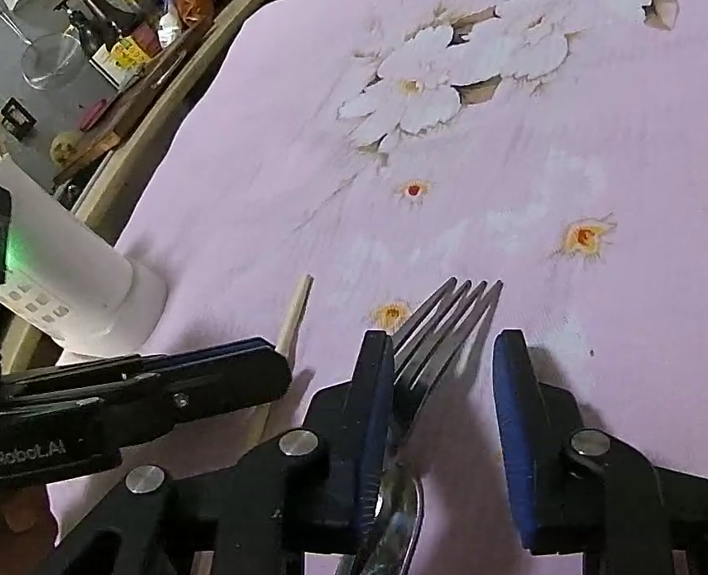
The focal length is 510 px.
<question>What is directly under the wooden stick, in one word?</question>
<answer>Cloth</answer>
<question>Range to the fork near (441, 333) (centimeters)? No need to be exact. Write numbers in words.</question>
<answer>fourteen centimetres</answer>
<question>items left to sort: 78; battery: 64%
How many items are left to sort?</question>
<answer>78 items</answer>
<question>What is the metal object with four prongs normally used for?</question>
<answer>It is used for picking up and eating food.</answer>
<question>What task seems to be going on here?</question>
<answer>The gripper seems to be picking up or sorting utensils on a table.</answer>
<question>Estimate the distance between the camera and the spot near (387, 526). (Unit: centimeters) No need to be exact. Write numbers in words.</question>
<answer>twelve centimetres</answer>
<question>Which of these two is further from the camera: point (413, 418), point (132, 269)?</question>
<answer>point (132, 269)</answer>
